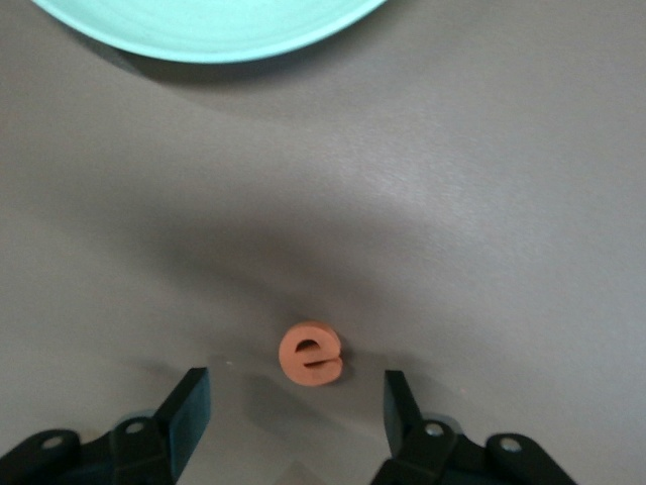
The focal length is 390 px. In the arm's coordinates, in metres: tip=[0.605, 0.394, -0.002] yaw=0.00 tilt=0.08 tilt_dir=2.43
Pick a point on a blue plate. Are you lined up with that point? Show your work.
Blue plate: at (187, 30)
Spot straight below the gripper: (299, 386)
Error right in the picture ≈ -0.041 m
Error up in the picture ≈ 0.143 m
Picture right, in the arm's axes = (cos(yaw), sin(yaw)) = (cos(0.00), sin(0.00)) = (1.000, 0.000)
Picture up, in the arm's axes = (-sin(yaw), cos(yaw)) = (0.000, 1.000)
Move = error right × picture right + error up × picture up = -0.041 × (1.000, 0.000) + 0.143 × (0.000, 1.000) = (-0.041, 0.143) m
New position = tip + move = (0.605, 0.394) + (-0.041, 0.143) = (0.564, 0.537) m
Length of the move = √((-0.041)² + 0.143²) = 0.149 m
Lined up (within 0.02 m)? 0.149 ≥ 0.02, so no
